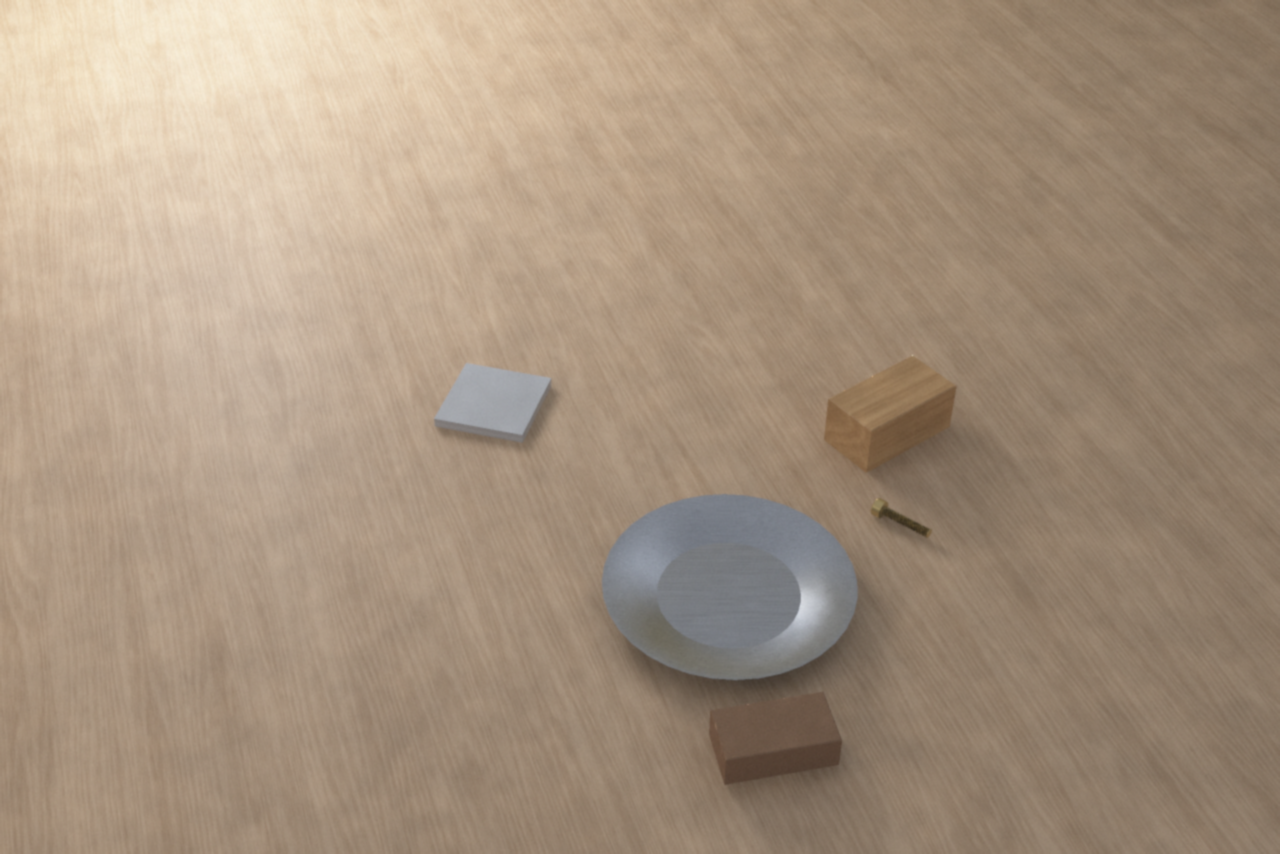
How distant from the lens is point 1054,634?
1.20 metres

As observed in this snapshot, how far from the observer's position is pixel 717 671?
1.15 metres

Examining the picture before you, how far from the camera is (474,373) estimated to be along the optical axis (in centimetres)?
142.8

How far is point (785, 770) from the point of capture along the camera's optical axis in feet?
3.61

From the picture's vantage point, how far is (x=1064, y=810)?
1082mm

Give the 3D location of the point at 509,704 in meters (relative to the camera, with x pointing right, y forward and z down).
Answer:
(-0.094, 1.151, 0.201)

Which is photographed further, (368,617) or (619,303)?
(619,303)

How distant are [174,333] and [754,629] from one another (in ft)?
2.10

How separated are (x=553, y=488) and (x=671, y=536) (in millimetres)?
119

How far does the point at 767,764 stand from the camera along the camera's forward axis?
1.09 meters

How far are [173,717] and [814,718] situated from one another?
45.8 centimetres

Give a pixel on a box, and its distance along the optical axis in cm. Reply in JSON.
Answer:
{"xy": [774, 738], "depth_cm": 109.3}

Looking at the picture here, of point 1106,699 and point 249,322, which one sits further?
point 249,322

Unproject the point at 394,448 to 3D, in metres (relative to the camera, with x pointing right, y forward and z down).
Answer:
(-0.211, 1.364, 0.018)

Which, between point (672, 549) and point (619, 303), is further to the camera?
point (619, 303)

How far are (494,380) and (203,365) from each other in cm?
27.0

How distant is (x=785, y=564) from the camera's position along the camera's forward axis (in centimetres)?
125.3

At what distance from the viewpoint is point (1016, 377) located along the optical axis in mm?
1439

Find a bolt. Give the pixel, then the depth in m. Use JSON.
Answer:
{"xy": [895, 516], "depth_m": 1.286}
